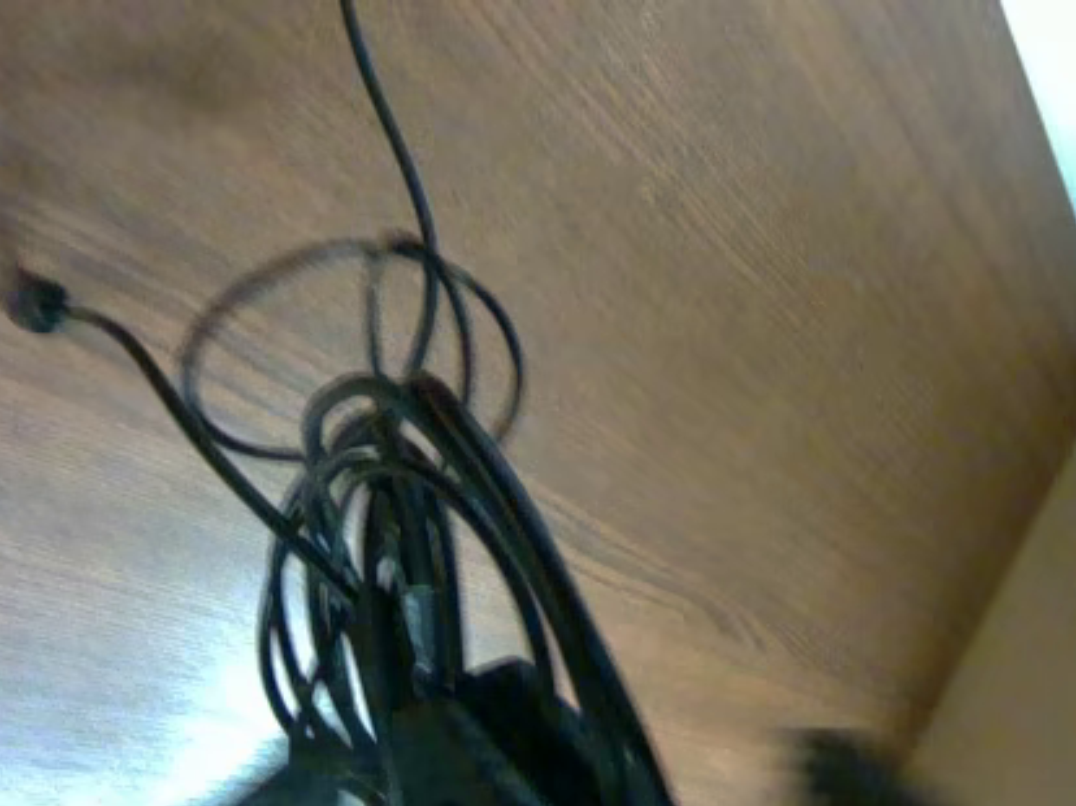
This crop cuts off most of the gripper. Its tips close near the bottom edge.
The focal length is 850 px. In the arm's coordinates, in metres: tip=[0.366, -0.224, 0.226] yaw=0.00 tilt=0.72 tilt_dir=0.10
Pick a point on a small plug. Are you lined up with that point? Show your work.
Small plug: at (37, 297)
Where the gripper would land, going straight down: (97, 356)
Error right in the image ≈ -0.013 m
Error up in the image ≈ 0.019 m
Image right, in the arm's axes = (cos(yaw), sin(yaw)) = (cos(0.00), sin(0.00)) = (1.000, 0.000)
Image up, in the arm's axes = (-sin(yaw), cos(yaw)) = (0.000, 1.000)
Move = error right × image right + error up × image up = -0.013 × (1.000, 0.000) + 0.019 × (0.000, 1.000) = (-0.013, 0.019) m
New position = tip + move = (0.366, -0.224) + (-0.013, 0.019) = (0.353, -0.205) m
Distance to move = √((-0.013)² + 0.019²) = 0.023 m
Lined up (within 0.02 m)? 0.023 ≥ 0.02, so no
